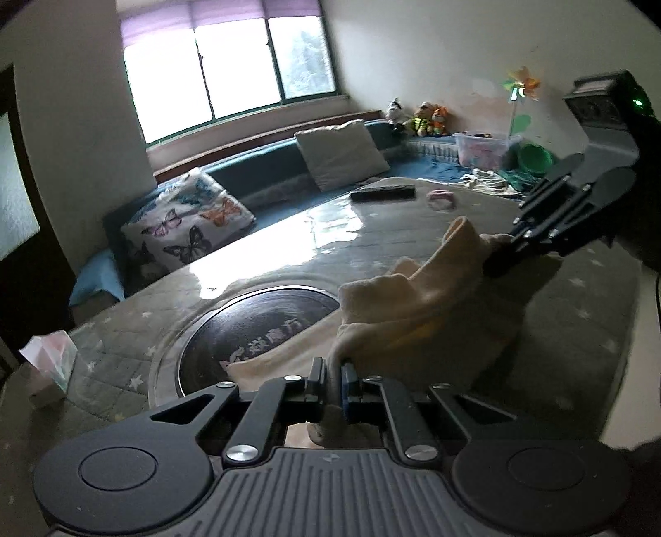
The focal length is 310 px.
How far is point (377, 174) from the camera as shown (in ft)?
6.913

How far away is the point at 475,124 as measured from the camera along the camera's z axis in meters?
1.869

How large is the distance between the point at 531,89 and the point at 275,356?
203.1 cm

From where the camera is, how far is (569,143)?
133.2 cm

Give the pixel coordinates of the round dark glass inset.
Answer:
(265, 326)

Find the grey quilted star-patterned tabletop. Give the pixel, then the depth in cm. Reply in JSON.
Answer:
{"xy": [124, 355], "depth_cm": 38.2}

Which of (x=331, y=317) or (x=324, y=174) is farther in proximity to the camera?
(x=324, y=174)

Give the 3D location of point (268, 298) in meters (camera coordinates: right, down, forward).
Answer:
(-0.094, 0.012, 0.442)

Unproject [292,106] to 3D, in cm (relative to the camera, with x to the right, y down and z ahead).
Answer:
(-38.0, -171.8, 249.4)

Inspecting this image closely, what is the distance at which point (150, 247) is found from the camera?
52.68 inches

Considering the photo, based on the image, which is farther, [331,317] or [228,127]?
[228,127]

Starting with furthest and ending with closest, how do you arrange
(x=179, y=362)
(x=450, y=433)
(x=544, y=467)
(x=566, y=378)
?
1. (x=179, y=362)
2. (x=566, y=378)
3. (x=450, y=433)
4. (x=544, y=467)

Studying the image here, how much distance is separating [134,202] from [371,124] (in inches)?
72.19

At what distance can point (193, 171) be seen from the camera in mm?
1588

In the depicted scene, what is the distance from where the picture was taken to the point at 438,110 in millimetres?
1999

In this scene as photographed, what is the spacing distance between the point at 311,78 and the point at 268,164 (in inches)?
59.92

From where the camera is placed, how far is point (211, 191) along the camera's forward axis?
1567mm

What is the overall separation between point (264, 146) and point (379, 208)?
5.988 feet

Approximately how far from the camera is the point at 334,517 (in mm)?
42
